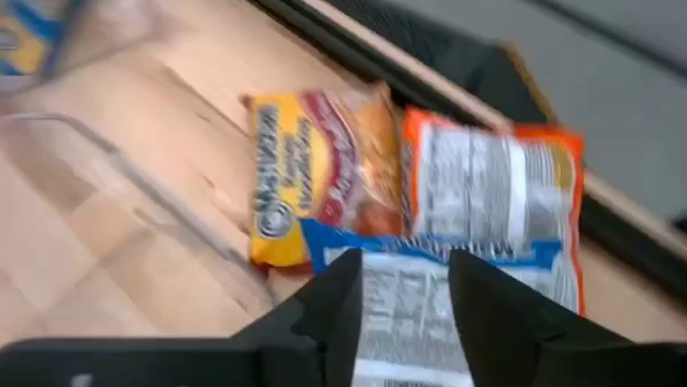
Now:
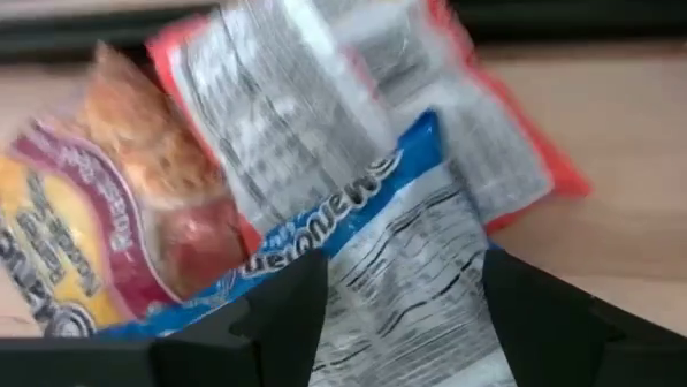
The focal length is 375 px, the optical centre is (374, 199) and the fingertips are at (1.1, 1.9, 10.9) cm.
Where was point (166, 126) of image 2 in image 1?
[393, 154]
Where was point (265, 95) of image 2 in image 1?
[471, 191]
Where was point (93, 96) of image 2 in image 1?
[370, 111]
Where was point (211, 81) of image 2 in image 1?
[446, 162]
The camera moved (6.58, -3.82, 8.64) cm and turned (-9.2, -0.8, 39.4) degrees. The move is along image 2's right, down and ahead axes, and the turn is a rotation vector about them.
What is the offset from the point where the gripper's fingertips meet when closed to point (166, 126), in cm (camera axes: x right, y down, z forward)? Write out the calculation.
Match in image 1: (393, 154)
Lens distortion: small
With the camera's turn undone = (393, 154) rotated by (9.2, 0.8, -39.4) degrees = (344, 92)
Disparity in x = 344 - 166 = 178 px
Pixels from centre = 344 - 374 = -30 px
Depth = (focal length * move right - pixels from centre * move ahead) / disparity = (375 * 6.58 - (-30) * 8.64) / 178 = (2467.5 - (-259.2)) / 178 = 2726.7 / 178 = 15.3 cm
Right of the camera = (x - centre x) * depth / focal length = (166 - 374) * 15.3 / 375 = -8.5 cm
Down from the camera = (y - centre y) * depth / focal length = (126 - 199) * 15.3 / 375 = -3.0 cm
Offset = (right, down, depth) - fingertips = (-8.5, -3.0, 15.3) - (1.1, 1.9, 10.9) = (-9.6, -4.9, 4.4) cm
Would closing now pinch that exact spot? no
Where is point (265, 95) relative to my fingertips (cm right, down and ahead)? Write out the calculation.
Match in image 1: (471, 191)
Lens distortion: small
With the camera's turn undone = (471, 191) rotated by (9.2, 0.8, -39.4) degrees = (431, 70)
Disparity in x = 431 - 265 = 166 px
Pixels from centre = 431 - 374 = 57 px
Depth = (focal length * move right - pixels from centre * move ahead) / disparity = (375 * 6.58 - 57 * 8.64) / 166 = (2467.5 - 492.48) / 166 = 1975.02 / 166 = 11.9 cm
Right of the camera = (x - centre x) * depth / focal length = (265 - 374) * 11.9 / 375 = -3.5 cm
Down from the camera = (y - centre y) * depth / focal length = (95 - 199) * 11.9 / 375 = -3.3 cm
Offset = (right, down, depth) - fingertips = (-3.5, -3.3, 11.9) - (1.1, 1.9, 10.9) = (-4.6, -5.2, 1.0) cm
Would closing now pinch that exact spot? no
